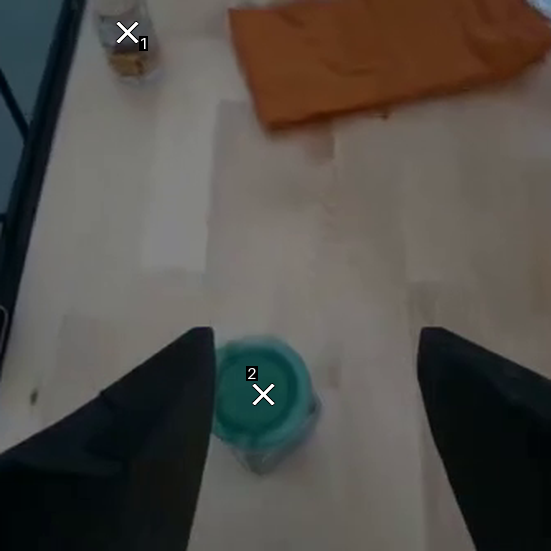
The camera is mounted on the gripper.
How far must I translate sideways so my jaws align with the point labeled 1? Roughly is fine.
left by 11 cm

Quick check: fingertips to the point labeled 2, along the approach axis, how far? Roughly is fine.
~8 cm

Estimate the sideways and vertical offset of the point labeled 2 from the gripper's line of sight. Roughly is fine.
left by 1 cm; down by 7 cm

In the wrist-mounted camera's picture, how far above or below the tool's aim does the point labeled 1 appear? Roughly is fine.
up by 7 cm

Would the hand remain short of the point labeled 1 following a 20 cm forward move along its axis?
yes

